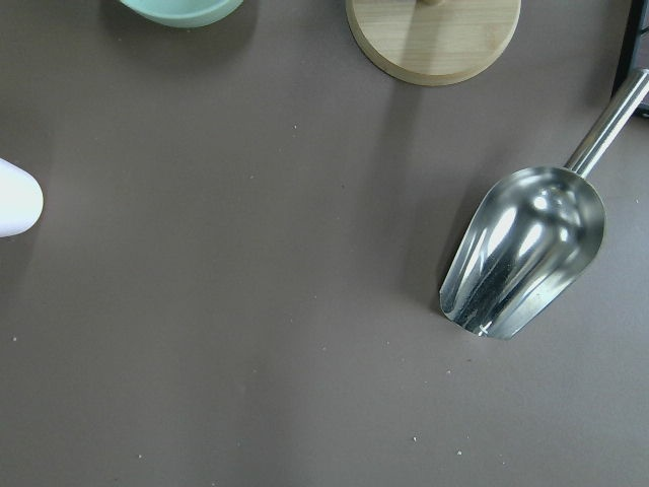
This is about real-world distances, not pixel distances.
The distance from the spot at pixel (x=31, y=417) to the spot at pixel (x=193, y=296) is 16.7 centimetres.
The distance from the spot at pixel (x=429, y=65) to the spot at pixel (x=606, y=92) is 15.9 centimetres.
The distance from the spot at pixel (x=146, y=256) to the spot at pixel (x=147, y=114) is 12.1 centimetres.
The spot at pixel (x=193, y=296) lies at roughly 39.6 centimetres from the camera.
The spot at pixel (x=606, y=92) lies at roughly 40.6 centimetres from the camera.
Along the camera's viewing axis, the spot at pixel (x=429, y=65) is 39.3 centimetres out.
